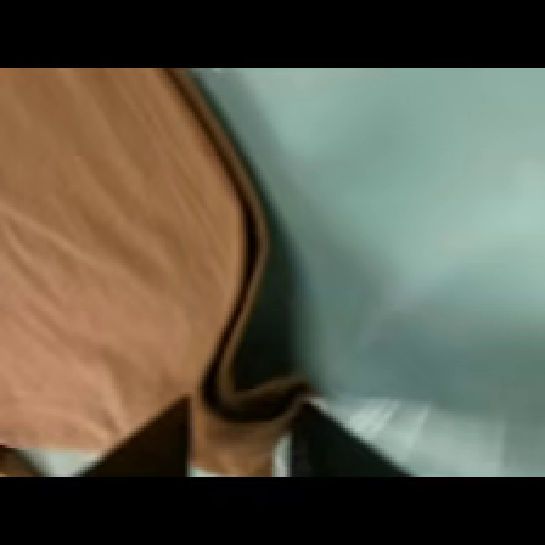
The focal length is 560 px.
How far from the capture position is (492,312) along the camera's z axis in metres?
0.12

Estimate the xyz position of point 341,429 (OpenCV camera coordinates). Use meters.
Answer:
(0.030, 0.037, 0.161)

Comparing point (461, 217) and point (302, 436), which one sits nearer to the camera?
point (461, 217)

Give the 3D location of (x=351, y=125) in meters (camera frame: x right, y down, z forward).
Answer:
(0.024, -0.038, 0.119)

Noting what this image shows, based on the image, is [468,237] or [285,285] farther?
[285,285]

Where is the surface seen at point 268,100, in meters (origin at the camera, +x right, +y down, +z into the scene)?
(0.007, -0.046, 0.127)

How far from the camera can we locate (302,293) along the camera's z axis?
0.16m

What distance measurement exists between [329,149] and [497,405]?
0.248 feet

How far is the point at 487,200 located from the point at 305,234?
0.150 feet

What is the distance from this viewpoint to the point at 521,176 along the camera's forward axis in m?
0.10

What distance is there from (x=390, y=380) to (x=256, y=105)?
81 mm

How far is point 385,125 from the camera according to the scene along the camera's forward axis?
0.12m

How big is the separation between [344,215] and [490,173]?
34mm

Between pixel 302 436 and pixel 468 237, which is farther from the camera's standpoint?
pixel 302 436

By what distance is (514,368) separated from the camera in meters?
0.13

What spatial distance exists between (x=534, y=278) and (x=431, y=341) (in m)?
0.03

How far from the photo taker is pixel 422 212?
11.9 centimetres

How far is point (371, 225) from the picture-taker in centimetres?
12.8

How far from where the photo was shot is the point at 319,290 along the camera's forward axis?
0.15 m

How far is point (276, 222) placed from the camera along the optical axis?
0.15m

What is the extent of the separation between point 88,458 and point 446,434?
226 mm
